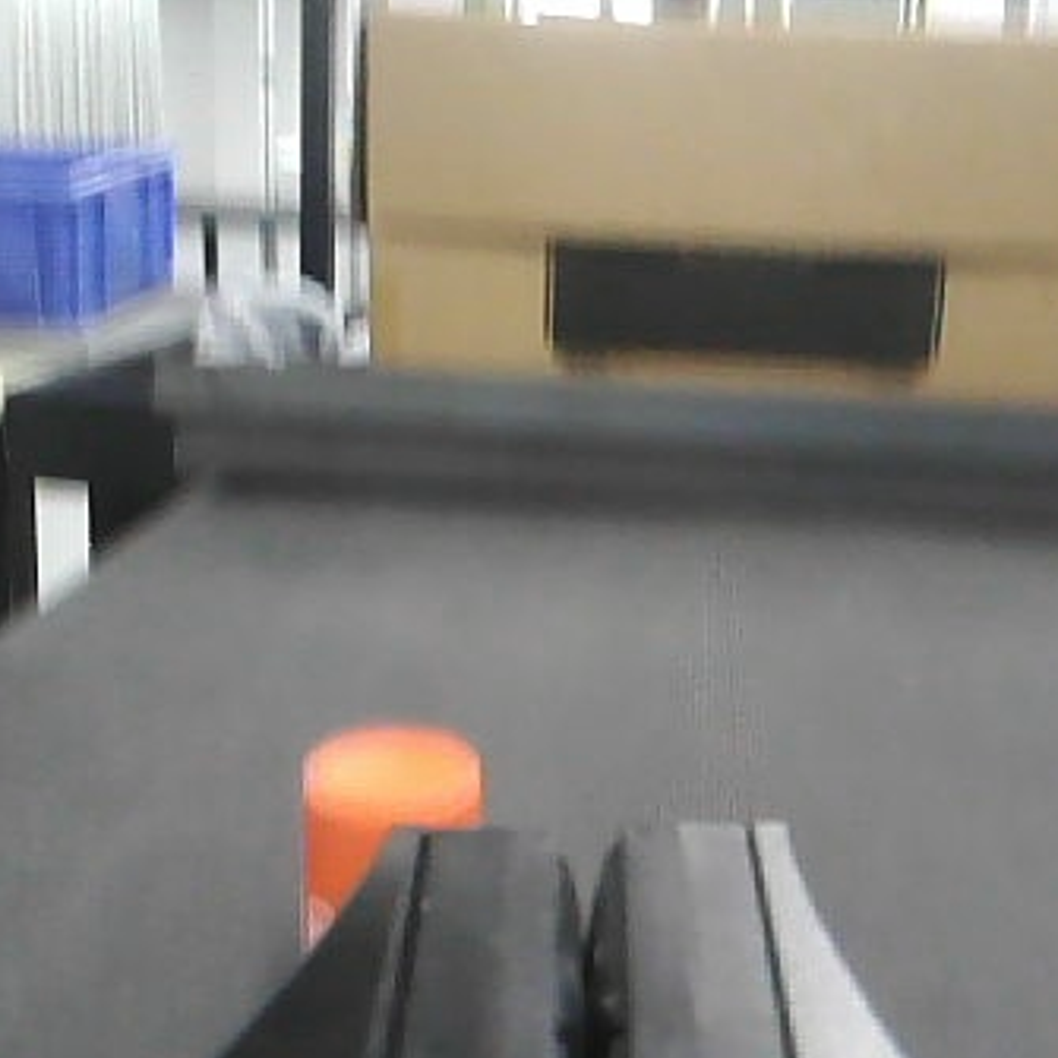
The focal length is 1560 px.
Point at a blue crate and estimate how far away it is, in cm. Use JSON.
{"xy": [48, 235], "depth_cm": 152.0}
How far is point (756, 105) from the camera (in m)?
0.906
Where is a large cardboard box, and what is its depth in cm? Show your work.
Location: (967, 165)
Edge pixels: (748, 377), (759, 33)
Apparent size = √((759 − 748)² + (377 − 33)²) = 344 px
Physical size ≈ 20.0 cm
Distance from the camera = focal length × physical size ÷ apparent size = 1560 × 20.0 ÷ 344 = 90.7 cm
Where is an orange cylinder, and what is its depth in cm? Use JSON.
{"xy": [386, 775], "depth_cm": 39.1}
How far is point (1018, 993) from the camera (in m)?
0.447
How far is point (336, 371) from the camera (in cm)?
95.9
